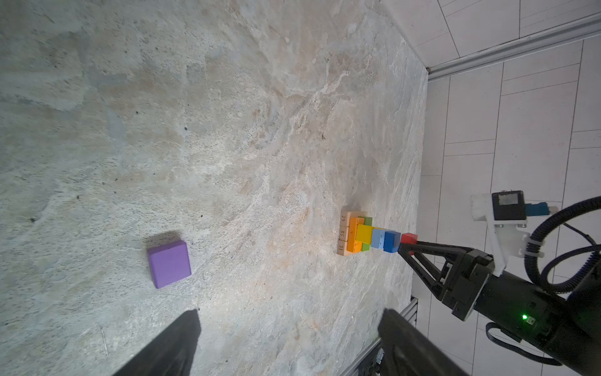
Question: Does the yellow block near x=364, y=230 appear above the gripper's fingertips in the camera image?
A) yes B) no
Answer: A

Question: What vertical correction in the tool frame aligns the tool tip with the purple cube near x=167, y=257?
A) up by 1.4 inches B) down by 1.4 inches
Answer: B

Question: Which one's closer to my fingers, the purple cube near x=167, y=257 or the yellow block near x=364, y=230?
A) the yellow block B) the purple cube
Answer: B

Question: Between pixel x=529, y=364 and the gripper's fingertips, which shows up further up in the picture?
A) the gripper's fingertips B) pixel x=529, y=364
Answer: A

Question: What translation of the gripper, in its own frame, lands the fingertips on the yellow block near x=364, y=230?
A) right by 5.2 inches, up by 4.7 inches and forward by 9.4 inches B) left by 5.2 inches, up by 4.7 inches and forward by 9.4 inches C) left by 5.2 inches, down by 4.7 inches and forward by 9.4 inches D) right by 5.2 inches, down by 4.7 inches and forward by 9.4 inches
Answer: D

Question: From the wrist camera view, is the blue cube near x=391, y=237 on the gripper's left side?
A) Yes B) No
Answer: B

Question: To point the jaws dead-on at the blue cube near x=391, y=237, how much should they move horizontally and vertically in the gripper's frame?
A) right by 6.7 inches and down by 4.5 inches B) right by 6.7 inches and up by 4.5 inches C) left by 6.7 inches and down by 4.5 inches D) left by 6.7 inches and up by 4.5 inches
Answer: A

